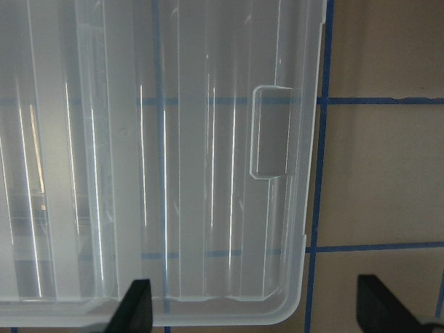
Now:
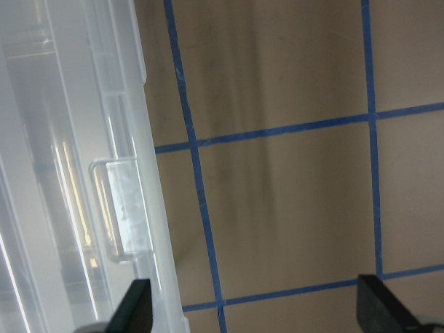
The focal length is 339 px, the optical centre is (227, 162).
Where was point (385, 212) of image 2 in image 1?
[325, 189]
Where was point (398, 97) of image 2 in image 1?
[349, 87]
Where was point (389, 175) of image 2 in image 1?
[333, 156]
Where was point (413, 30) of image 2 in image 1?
[369, 28]
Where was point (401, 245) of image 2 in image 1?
[335, 221]
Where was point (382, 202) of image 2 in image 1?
[324, 180]
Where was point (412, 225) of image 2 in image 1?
[347, 205]
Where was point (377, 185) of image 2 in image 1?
[321, 164]
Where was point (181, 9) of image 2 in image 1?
out of view
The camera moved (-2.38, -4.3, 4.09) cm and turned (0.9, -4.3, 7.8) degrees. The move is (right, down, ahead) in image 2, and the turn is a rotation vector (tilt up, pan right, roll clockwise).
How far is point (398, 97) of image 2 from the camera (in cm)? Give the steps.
Match in image 1: (349, 87)
Lens distortion: small
With the camera's turn undone = (349, 87) rotated by (-0.9, 4.3, -7.8) degrees = (367, 72)
Disparity in x = 367 − 398 = -31 px
Pixels from centre = 367 − 227 = 140 px
Depth = (focal length × move right − pixels from centre × move ahead) ÷ disparity = (339 × (-2.38) − 140 × 4.09) ÷ (-31) = (-806.82 − 572.6) ÷ (-31) = -1379.42 ÷ (-31) = 44.5 cm
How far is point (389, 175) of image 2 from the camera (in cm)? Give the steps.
Match in image 1: (333, 156)
Lens distortion: small
With the camera's turn undone = (333, 156) rotated by (-0.9, 4.3, -7.8) degrees = (360, 145)
Disparity in y = 145 − 175 = -30 px
Pixels from centre = 145 − 162 = -17 px
Depth = (focal length × move down − pixels from centre × move ahead) ÷ disparity = (339 × (-4.3) − (-17) × 4.09) ÷ (-30) = (-1457.7 − (-69.53)) ÷ (-30) = -1388.17 ÷ (-30) = 46.3 cm
